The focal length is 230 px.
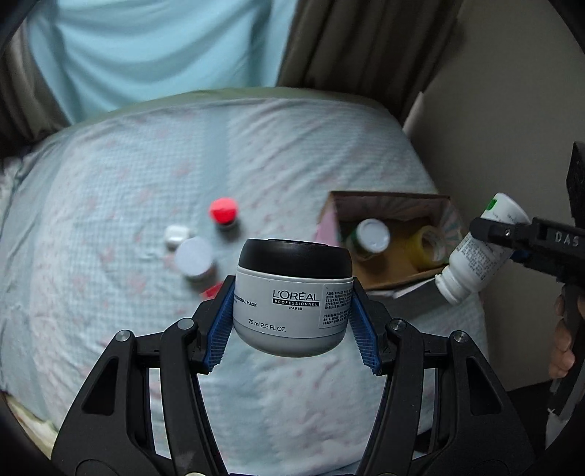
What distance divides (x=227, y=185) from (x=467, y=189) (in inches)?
30.42

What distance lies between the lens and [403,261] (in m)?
0.451

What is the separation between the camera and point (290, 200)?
1.580 ft

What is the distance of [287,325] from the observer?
0.252 feet

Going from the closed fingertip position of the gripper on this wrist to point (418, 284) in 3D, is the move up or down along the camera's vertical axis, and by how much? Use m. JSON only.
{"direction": "down", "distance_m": 0.066}

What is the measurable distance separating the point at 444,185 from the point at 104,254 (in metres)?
1.076

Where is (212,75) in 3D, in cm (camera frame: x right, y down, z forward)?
(-34.3, -64.1, 76.9)

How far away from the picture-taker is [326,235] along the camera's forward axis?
1.270 ft

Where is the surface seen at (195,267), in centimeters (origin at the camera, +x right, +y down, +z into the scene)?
(-16.4, 7.2, 35.1)

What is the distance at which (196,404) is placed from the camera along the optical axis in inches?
1.61

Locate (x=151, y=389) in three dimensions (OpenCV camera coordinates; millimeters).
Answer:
(-248, 289, 259)

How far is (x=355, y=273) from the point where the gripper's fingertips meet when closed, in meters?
0.323

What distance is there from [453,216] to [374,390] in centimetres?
40.6

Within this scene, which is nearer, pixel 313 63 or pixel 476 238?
pixel 476 238

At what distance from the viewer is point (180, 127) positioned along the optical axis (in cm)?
53.1

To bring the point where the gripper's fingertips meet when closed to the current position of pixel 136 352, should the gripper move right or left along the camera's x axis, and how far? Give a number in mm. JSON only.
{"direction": "left", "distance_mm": 56}

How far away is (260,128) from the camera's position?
0.567 meters

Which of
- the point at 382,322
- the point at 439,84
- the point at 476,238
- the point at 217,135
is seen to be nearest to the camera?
the point at 382,322

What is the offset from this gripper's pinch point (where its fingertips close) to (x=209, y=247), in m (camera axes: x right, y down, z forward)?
(-0.144, 0.003, 0.240)

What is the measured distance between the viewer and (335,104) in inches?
26.16

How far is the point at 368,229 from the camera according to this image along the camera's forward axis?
41.1cm

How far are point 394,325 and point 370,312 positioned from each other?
1.3 cm

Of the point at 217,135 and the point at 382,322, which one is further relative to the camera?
the point at 217,135

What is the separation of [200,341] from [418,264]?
1.584 feet

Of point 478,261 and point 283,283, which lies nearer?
point 283,283

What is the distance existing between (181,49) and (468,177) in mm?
1183

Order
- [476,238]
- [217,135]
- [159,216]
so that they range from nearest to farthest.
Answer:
[476,238]
[159,216]
[217,135]
